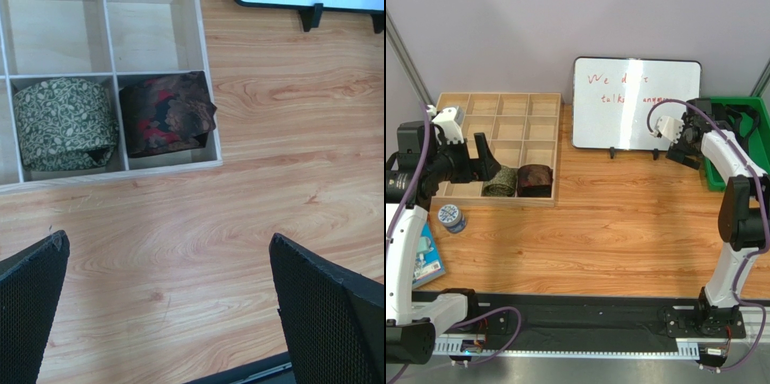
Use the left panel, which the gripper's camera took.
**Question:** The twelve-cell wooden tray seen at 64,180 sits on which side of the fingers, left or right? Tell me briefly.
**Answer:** For the twelve-cell wooden tray seen at 64,180, it's left.

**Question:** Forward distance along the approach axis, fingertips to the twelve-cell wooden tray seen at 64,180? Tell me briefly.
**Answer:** 6.3 in along the approach axis.

